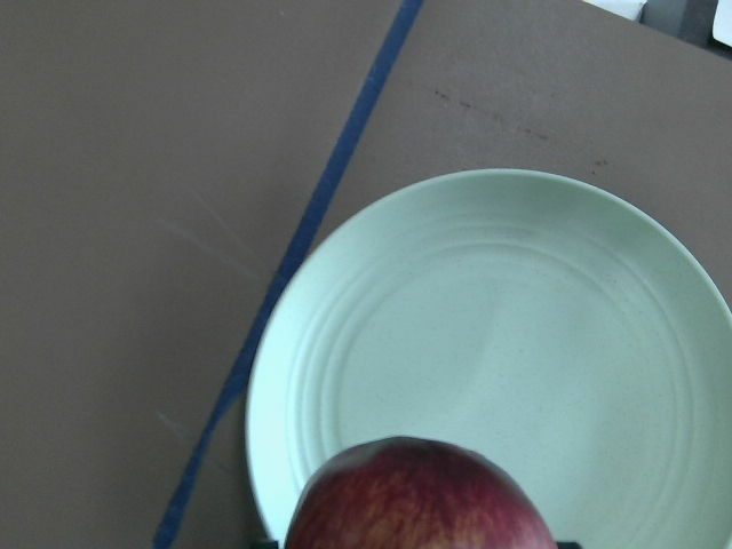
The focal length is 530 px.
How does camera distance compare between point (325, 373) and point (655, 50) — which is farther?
point (655, 50)

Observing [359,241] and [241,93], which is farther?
[241,93]

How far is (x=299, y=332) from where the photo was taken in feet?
0.812

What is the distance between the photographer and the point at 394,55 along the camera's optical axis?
28.0 cm

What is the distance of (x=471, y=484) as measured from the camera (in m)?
0.131

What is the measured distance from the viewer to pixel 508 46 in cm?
28.1

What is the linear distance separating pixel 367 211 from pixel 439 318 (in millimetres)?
66

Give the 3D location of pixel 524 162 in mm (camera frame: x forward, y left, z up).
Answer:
(276, -82, 57)

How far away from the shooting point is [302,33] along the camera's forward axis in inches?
11.04

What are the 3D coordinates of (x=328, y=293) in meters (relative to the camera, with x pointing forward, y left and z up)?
(0.251, 0.018, -0.010)

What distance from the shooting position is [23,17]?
27.9cm

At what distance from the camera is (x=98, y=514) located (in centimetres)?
25.9

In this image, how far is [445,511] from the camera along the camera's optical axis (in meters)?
0.123

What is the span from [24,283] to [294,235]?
0.457 ft

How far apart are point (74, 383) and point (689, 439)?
0.301m

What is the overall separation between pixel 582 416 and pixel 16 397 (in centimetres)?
28.1

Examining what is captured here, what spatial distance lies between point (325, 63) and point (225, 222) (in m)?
0.099

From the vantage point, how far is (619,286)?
26.0cm

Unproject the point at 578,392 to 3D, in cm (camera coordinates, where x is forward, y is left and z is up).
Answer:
(26.0, -10.4, -5.9)

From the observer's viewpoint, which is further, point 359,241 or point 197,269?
point 197,269

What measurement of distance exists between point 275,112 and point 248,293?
9.5 cm
